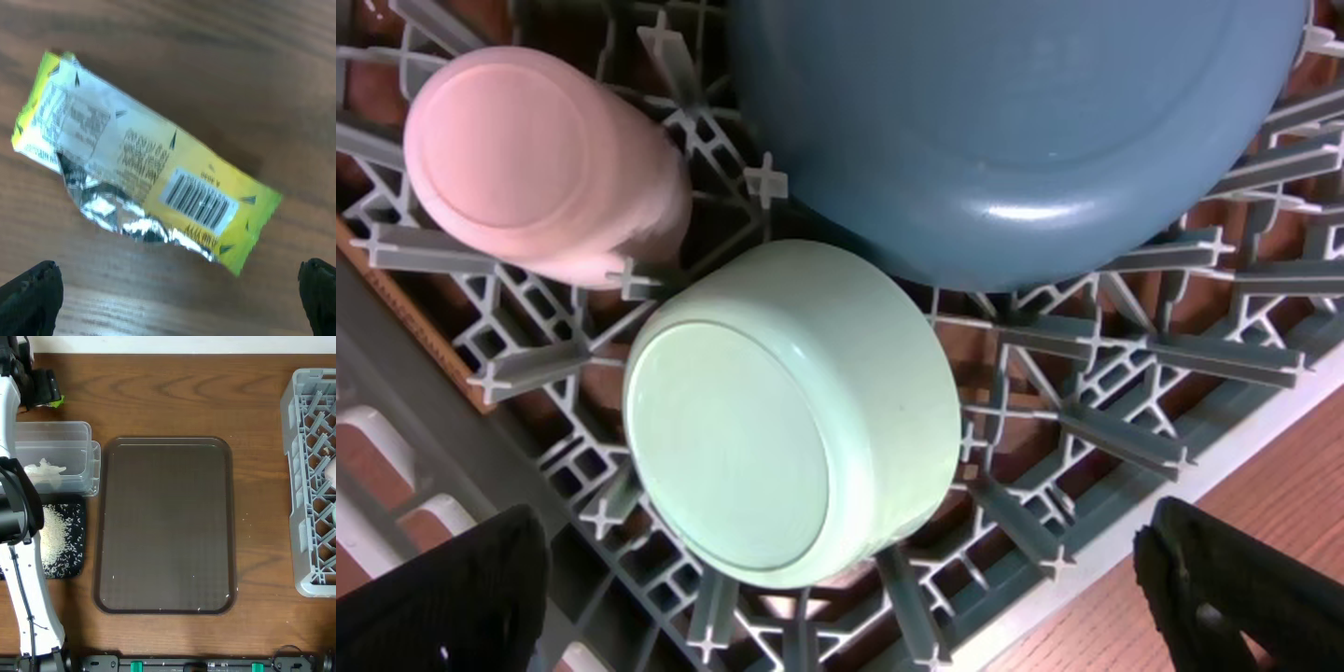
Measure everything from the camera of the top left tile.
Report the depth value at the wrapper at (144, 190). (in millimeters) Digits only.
132
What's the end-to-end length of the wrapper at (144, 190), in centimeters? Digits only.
12.9
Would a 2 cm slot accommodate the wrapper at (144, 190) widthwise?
No.
